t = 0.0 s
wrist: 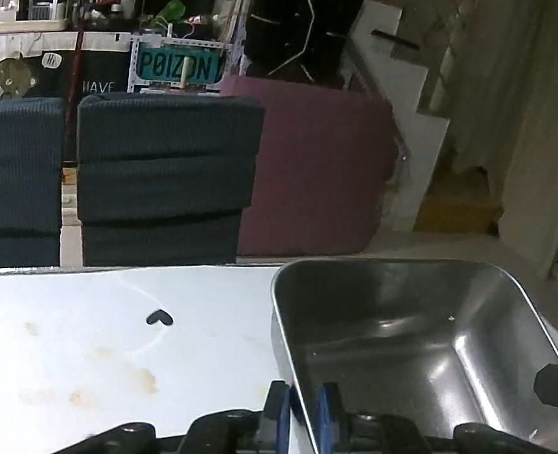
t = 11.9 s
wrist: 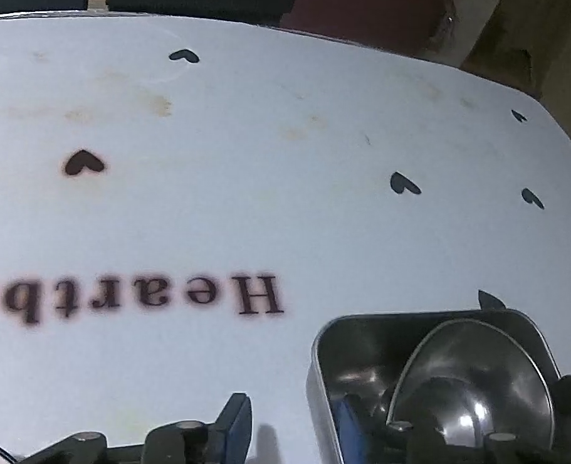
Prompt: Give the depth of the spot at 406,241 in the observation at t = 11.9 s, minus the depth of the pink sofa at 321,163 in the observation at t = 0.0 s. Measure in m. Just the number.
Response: -1.7

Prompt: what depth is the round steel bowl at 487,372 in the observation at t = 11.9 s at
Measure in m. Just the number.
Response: 0.2

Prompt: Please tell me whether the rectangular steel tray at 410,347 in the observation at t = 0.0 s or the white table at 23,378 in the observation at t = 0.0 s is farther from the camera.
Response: white table

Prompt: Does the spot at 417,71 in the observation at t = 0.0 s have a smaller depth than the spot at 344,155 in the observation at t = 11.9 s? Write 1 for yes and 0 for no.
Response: 0

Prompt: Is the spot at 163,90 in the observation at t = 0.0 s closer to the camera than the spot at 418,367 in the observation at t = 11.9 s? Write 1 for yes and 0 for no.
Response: 0

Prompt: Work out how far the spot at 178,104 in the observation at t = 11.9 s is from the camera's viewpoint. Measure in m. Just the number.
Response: 0.3

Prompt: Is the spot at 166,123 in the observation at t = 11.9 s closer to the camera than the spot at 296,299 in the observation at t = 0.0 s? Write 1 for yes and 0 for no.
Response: 0

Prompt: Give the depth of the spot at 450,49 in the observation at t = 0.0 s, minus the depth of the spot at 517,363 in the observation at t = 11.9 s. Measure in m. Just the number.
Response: 2.0

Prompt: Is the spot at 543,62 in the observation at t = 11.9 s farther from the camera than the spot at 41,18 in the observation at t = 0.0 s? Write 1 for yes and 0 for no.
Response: 1

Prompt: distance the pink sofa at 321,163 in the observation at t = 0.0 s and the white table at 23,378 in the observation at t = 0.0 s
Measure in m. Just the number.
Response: 1.7

